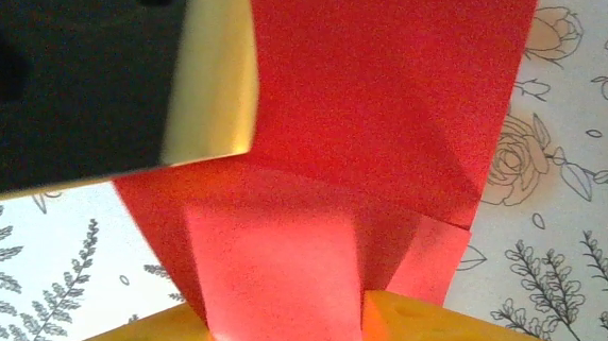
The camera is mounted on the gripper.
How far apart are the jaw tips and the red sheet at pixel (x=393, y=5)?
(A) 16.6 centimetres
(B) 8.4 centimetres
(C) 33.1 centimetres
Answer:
B
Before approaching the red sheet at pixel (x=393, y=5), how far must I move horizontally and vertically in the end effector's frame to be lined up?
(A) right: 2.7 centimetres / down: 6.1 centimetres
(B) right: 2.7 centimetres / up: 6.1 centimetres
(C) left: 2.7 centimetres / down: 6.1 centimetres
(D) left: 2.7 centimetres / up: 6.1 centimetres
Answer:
B
